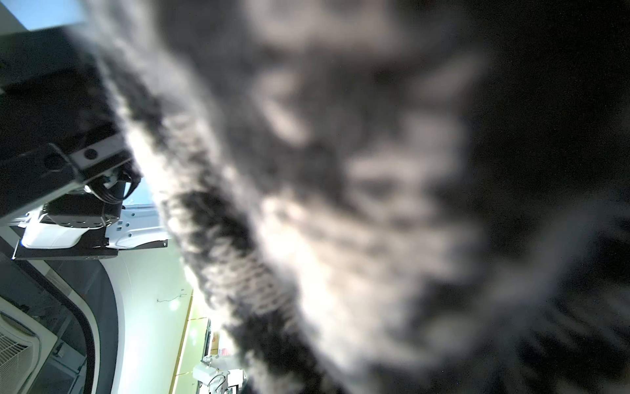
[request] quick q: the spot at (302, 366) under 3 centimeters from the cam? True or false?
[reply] false
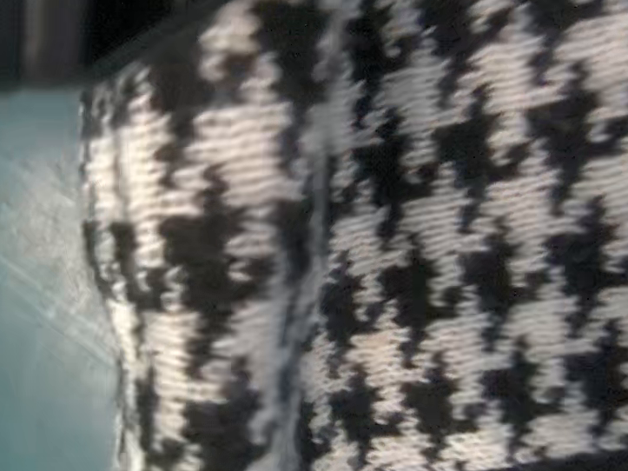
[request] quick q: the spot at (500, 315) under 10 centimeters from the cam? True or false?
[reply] false
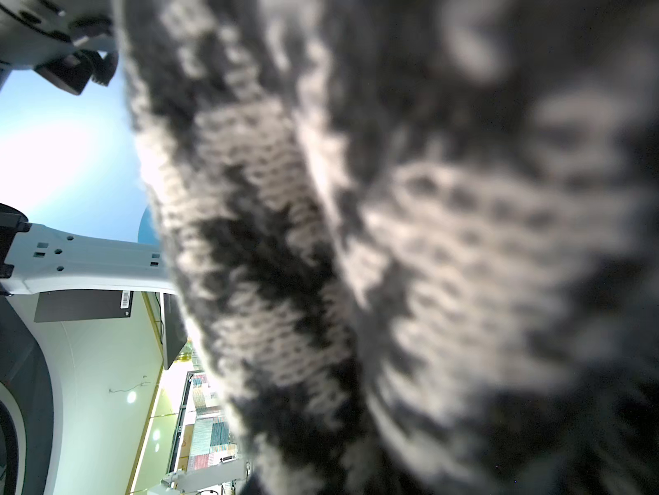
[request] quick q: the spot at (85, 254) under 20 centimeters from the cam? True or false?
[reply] false
